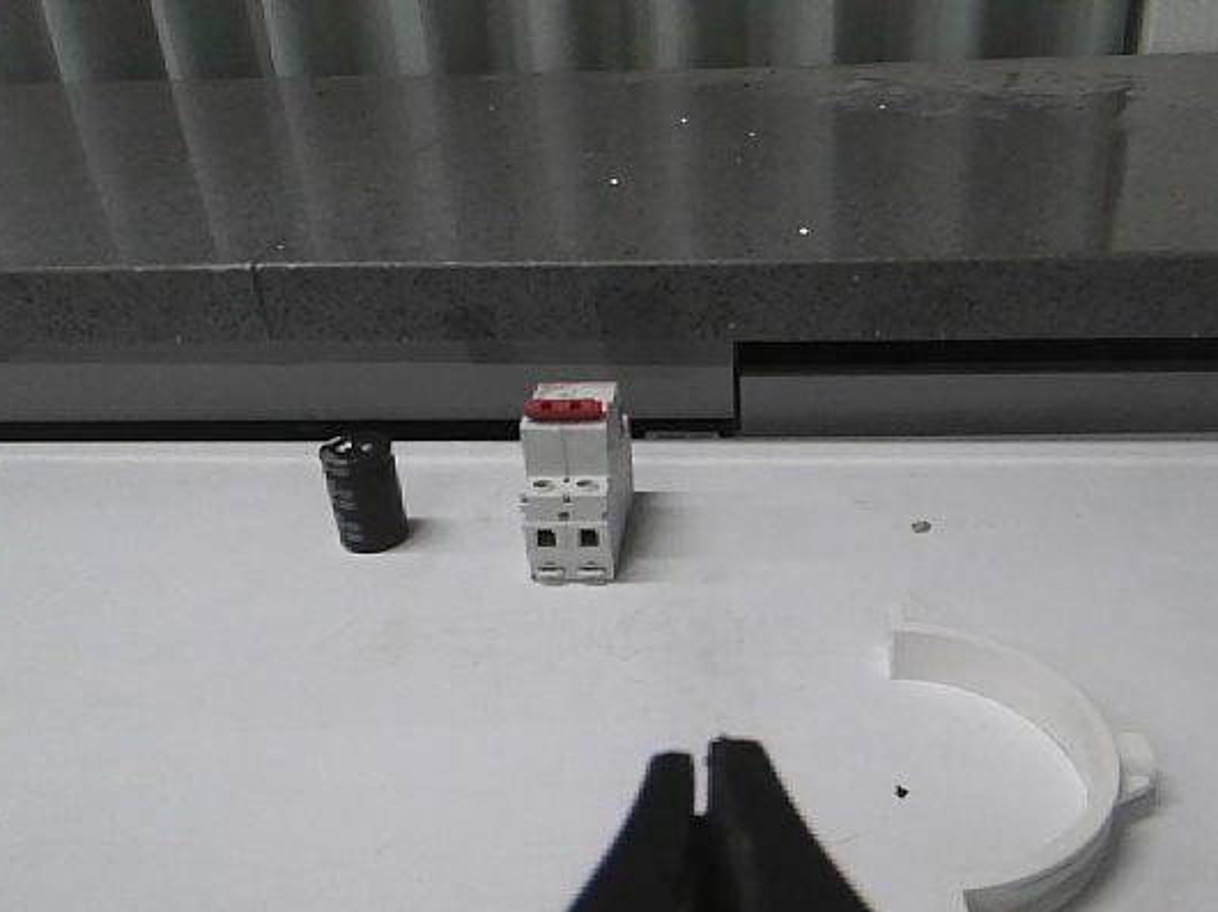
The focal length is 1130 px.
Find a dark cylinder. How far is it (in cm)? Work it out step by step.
Position in the image: (366, 488)
Opposite edges: (353, 434), (376, 551)
Apparent size = √((376 - 353)² + (551 - 434)²) = 119 px
Real size ≈ 5.2 cm
Distance = focal length × real size / apparent size = 1130 × 5.2 / 119 = 49.4 cm
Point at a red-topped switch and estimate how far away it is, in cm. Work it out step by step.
Position in the image: (575, 488)
Opposite edges: (576, 382), (576, 582)
Apparent size = 582 - 382 = 200 px
Real size ≈ 8.3 cm
Distance = focal length × real size / apparent size = 1130 × 8.3 / 200 = 46.9 cm
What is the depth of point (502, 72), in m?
1.036
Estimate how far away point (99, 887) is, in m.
0.337
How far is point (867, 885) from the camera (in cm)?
32.6
